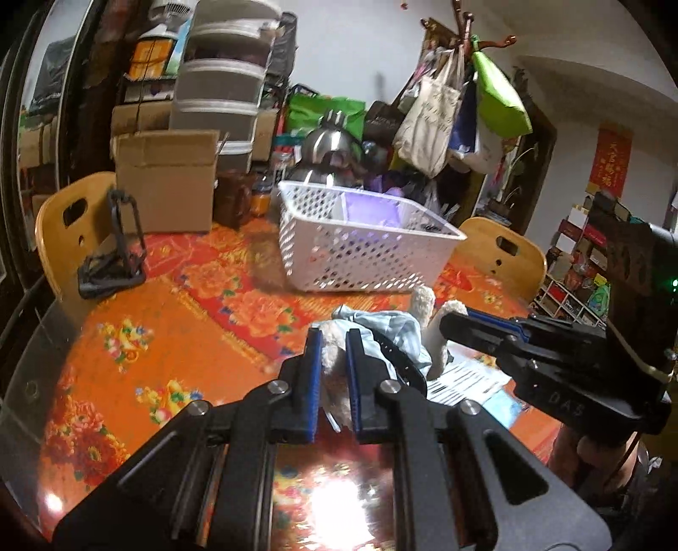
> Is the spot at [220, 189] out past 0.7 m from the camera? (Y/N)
N
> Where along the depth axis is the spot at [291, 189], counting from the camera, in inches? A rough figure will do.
19 in
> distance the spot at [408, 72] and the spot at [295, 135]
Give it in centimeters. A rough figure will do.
100 cm
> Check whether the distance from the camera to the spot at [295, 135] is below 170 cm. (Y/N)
Y
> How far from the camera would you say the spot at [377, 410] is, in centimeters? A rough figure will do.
7 cm
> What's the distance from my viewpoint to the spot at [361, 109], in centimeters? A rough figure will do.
109 cm
